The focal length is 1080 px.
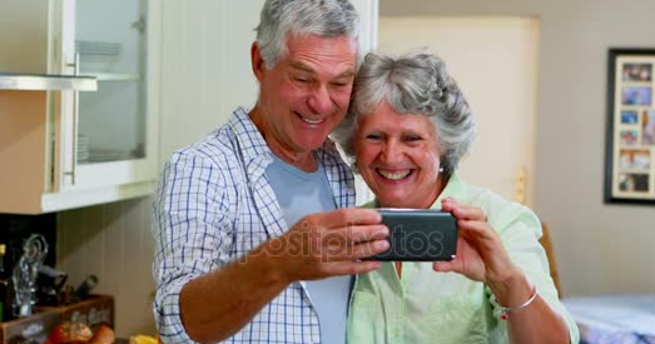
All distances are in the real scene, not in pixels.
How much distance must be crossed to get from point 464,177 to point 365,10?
111 inches

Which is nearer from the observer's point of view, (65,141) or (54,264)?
(65,141)

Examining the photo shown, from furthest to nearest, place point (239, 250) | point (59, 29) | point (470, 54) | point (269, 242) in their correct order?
point (470, 54) → point (59, 29) → point (239, 250) → point (269, 242)

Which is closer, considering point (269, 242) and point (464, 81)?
point (269, 242)

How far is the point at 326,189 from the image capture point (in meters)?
1.77

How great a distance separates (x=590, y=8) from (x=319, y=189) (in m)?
4.15

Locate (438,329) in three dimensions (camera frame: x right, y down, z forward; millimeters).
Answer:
(173, 244, 1672)

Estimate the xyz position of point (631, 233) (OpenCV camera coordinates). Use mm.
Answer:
(1591, 321, 5644)

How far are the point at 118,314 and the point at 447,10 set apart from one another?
119 inches

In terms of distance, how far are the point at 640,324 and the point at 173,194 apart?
122 inches

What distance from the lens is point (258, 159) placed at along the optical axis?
1629mm

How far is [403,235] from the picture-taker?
1399 millimetres

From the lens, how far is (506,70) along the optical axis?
5.73 metres

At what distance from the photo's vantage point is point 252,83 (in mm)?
3073

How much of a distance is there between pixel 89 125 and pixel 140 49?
1.11 ft

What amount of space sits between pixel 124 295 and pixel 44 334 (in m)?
0.39

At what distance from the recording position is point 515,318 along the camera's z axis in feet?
4.95

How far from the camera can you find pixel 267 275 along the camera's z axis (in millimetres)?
1298

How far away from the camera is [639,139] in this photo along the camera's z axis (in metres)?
5.66

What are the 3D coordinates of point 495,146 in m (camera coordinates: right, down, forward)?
(0.90, -0.13, 5.77)

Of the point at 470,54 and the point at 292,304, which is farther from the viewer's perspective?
the point at 470,54

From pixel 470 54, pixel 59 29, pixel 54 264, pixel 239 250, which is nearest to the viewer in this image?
pixel 239 250

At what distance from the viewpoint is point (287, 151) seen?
5.62 ft
